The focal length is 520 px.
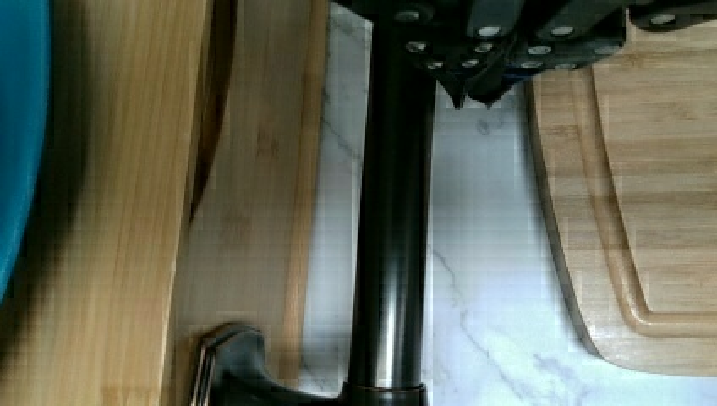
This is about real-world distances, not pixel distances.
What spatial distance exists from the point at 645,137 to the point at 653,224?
3.5cm

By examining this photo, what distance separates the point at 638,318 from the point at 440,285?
0.08 metres

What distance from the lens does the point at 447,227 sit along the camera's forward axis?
0.23 meters

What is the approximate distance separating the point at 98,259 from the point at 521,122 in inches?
7.22

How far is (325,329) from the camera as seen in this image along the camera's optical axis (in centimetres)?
23.4

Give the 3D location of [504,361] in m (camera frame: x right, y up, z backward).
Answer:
(0.058, -0.069, -0.221)

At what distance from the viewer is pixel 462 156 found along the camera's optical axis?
23.8 cm

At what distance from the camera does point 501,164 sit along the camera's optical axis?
0.769 feet

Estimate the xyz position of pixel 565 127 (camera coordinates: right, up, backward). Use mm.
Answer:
(82, 29, -215)

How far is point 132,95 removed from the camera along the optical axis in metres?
0.12

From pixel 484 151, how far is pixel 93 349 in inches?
6.92

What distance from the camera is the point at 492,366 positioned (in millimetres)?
222

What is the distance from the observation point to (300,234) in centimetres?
22.9

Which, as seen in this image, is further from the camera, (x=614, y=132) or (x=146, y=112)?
(x=614, y=132)

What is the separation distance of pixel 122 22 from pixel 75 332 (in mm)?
71

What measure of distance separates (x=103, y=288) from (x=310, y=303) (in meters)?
0.13

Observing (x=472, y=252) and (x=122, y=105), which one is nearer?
(x=122, y=105)

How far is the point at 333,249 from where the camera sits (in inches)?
9.38

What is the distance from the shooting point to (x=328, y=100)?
249mm

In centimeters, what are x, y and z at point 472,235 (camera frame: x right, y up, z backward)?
(4.7, -1.7, -23.2)

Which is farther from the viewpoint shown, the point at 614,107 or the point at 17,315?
the point at 614,107
